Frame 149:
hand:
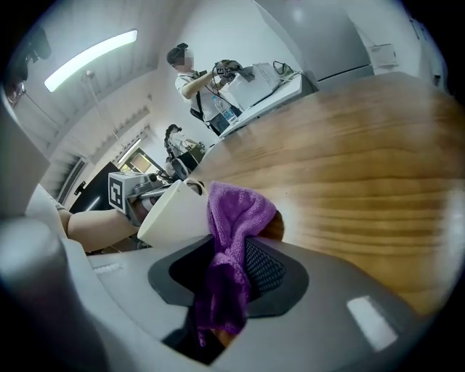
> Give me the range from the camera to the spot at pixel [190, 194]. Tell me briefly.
0.117 m, roughly.
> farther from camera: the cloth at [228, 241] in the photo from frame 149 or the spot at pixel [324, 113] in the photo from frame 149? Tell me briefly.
the spot at pixel [324, 113] in the photo from frame 149
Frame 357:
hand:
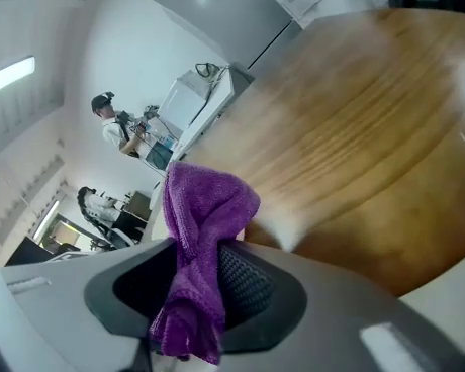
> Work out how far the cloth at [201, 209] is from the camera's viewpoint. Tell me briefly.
Roughly 0.105 m.
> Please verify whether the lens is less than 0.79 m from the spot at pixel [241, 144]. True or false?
true
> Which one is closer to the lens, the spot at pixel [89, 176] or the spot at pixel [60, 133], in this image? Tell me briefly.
The spot at pixel [60, 133] is closest.
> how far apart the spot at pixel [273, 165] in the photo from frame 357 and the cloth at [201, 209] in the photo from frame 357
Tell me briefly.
~0.150 m
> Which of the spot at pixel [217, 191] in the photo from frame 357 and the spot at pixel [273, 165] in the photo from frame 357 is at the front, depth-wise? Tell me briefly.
The spot at pixel [217, 191] in the photo from frame 357 is nearer.
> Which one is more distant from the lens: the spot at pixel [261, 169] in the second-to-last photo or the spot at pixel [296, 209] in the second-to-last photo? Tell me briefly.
The spot at pixel [261, 169] in the second-to-last photo is further.
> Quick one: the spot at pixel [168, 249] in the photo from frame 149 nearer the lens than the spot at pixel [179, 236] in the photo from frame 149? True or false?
true
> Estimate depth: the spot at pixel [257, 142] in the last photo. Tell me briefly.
About 0.282 m.
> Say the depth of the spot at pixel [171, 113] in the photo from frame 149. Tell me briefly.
It's about 2.302 m away.
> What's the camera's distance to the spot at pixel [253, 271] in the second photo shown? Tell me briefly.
The spot at pixel [253, 271] in the second photo shown sits about 0.073 m away.
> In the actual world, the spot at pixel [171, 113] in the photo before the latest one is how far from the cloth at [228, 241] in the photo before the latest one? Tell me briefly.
They're about 3.267 m apart.
